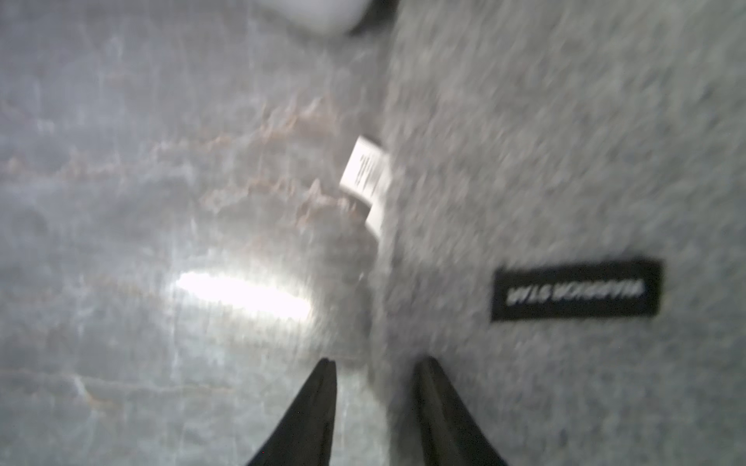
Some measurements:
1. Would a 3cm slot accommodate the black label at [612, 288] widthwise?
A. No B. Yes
B. Yes
